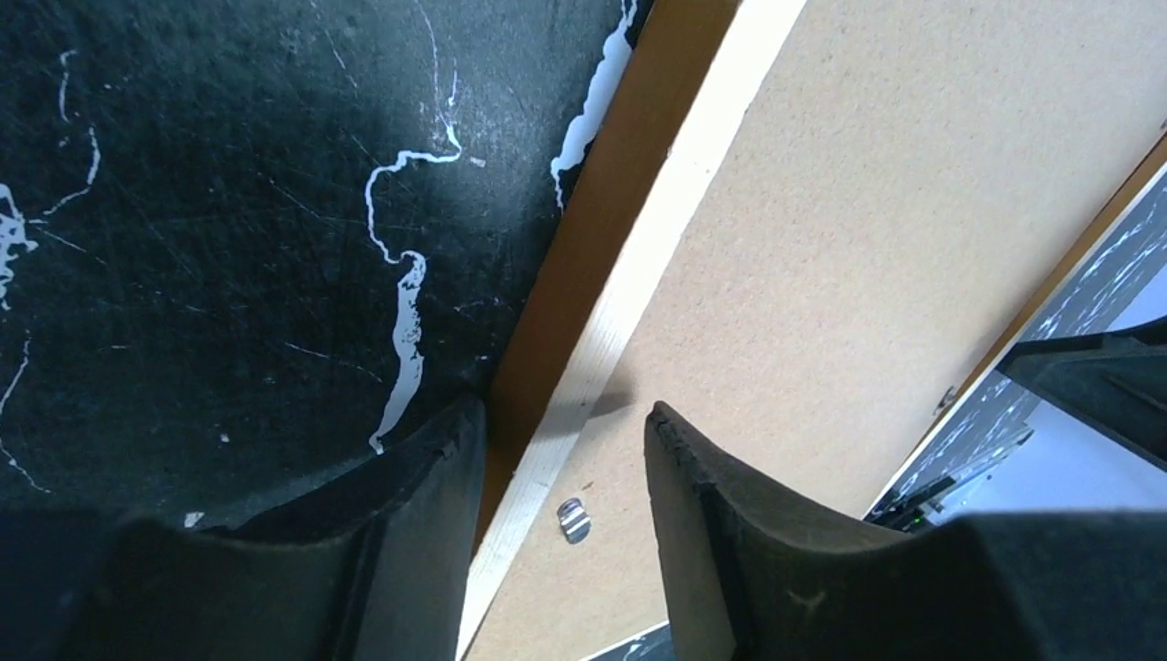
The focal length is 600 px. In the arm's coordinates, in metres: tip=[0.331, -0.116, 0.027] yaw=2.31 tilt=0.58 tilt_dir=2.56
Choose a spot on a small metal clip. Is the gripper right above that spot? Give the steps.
Small metal clip: at (573, 517)
Spot straight below the gripper: (563, 407)
Error right in the image ≈ 0.002 m
Error up in the image ≈ -0.051 m
Image right, in the arm's axes = (cos(yaw), sin(yaw)) = (cos(2.31), sin(2.31)) = (-0.674, 0.739)
Image up, in the arm's axes = (-sin(yaw), cos(yaw)) = (-0.739, -0.674)
Move = error right · image right + error up · image up = 0.002 · (-0.674, 0.739) + (-0.051) · (-0.739, -0.674) = (0.036, 0.036) m
Target = tip + move = (0.331, -0.116) + (0.036, 0.036) = (0.367, -0.080) m
Distance to move = √(0.036² + 0.036²) = 0.051 m
Lined up (within 0.02 m)? 0.051 ≥ 0.02, so no
